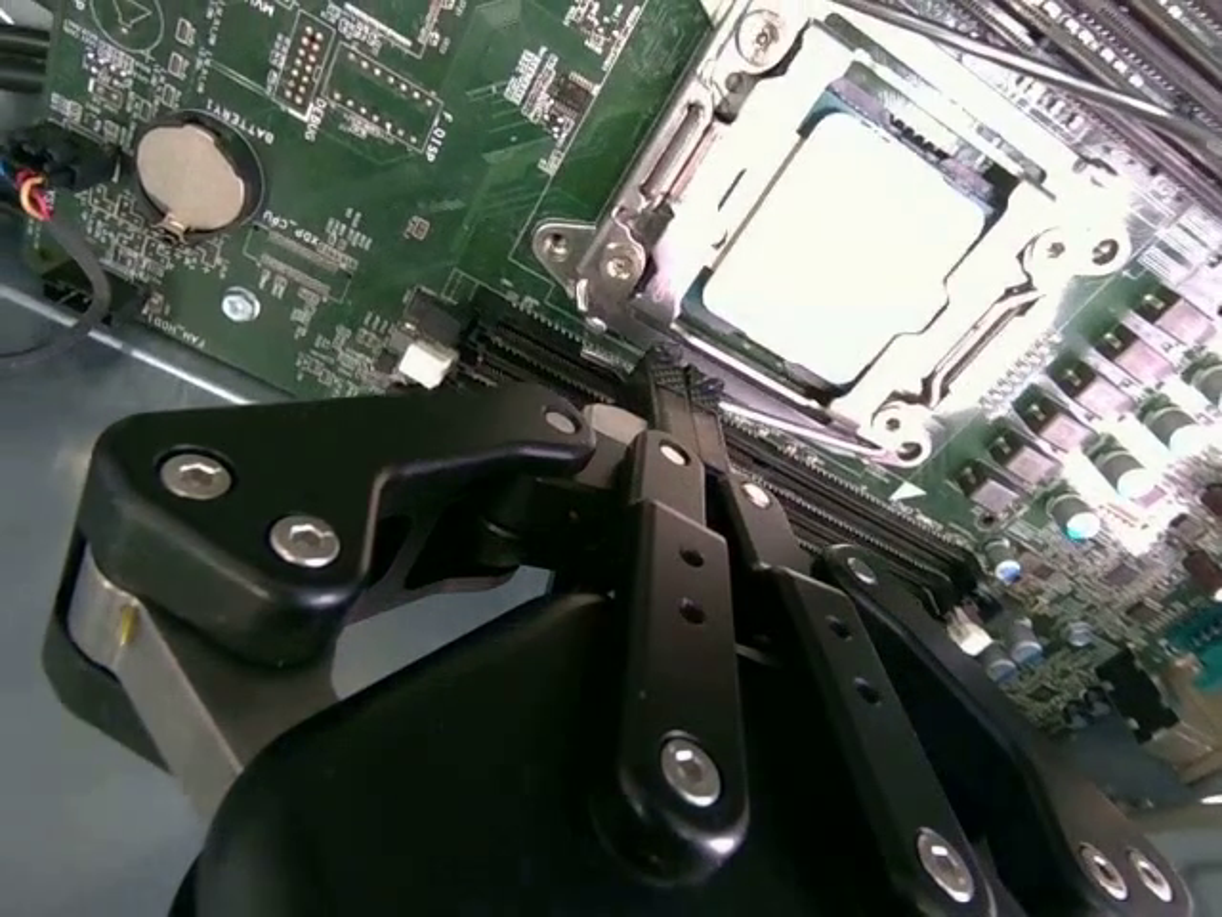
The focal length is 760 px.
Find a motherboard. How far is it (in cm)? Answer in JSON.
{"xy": [384, 155], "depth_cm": 14.4}
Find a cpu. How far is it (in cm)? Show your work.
Pixel: (841, 237)
Opposite edges: (780, 354), (917, 159)
Apparent span = sqrt((917 - 780)**2 + (354 - 159)**2) = 238 px
True span ~ 4.3 cm
Depth = focal length * true span / apparent span = 760 * 4.3 / 238 = 13.7 cm
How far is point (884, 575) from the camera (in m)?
0.12
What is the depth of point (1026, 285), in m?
0.15
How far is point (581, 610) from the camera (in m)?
0.09
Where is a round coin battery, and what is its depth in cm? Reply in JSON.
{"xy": [197, 176], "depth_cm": 14.1}
